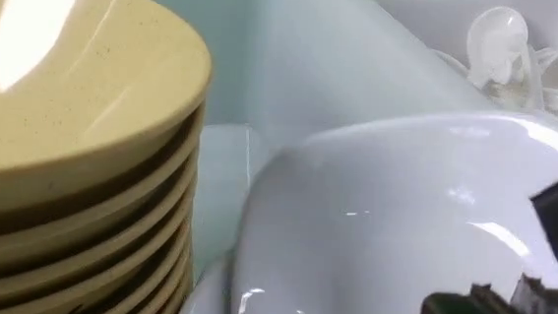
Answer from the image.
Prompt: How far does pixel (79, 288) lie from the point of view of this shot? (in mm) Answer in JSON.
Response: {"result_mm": 250}

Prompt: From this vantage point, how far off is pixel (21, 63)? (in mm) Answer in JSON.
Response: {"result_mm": 383}

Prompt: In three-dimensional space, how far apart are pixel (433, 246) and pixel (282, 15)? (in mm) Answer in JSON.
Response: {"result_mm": 340}

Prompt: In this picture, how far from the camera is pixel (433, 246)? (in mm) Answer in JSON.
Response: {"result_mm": 321}

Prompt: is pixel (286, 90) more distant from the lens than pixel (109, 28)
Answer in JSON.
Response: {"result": true}

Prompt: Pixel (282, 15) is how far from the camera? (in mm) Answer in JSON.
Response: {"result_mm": 630}

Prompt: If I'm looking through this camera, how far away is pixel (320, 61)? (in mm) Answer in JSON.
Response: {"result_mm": 569}

